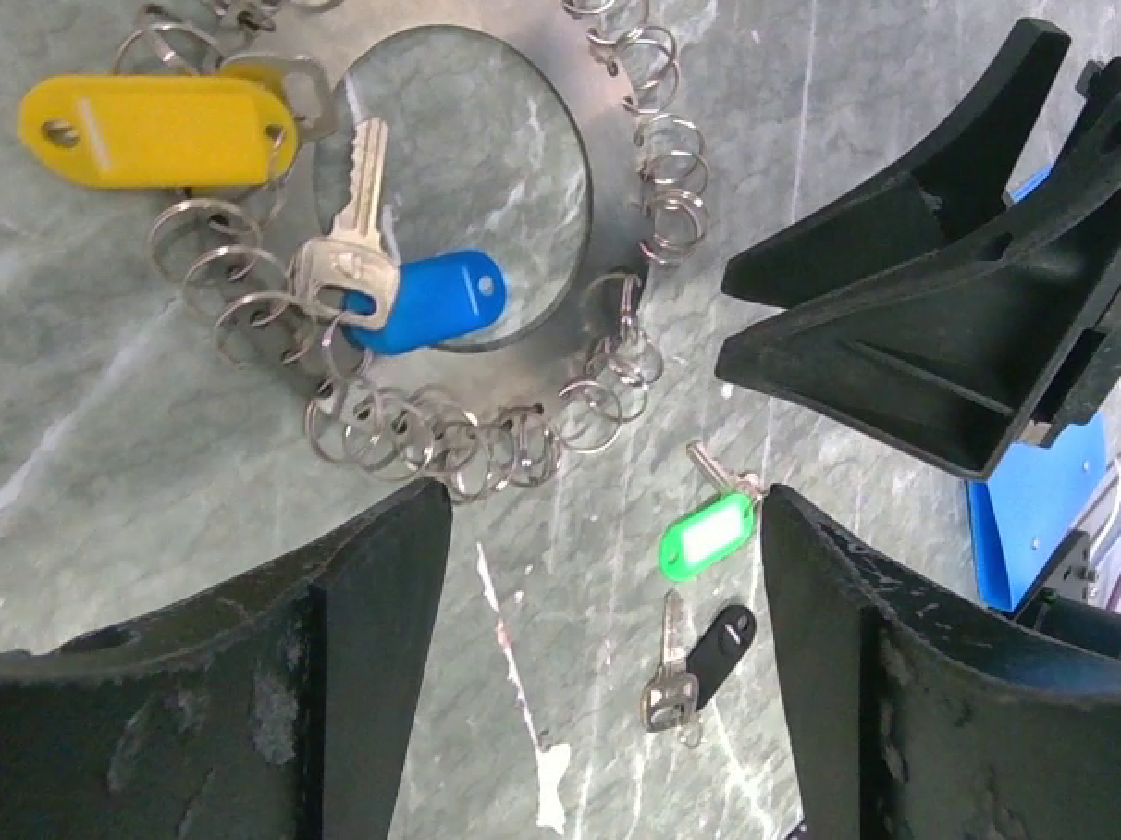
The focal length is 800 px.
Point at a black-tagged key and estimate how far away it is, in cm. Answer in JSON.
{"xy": [720, 646], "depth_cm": 31.5}
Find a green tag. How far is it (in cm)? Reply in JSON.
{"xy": [714, 530], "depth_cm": 30.5}
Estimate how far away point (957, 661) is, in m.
0.068
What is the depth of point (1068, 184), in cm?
17.9
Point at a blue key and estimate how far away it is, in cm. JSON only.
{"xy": [454, 284], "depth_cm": 21.2}
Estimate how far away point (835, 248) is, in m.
0.257
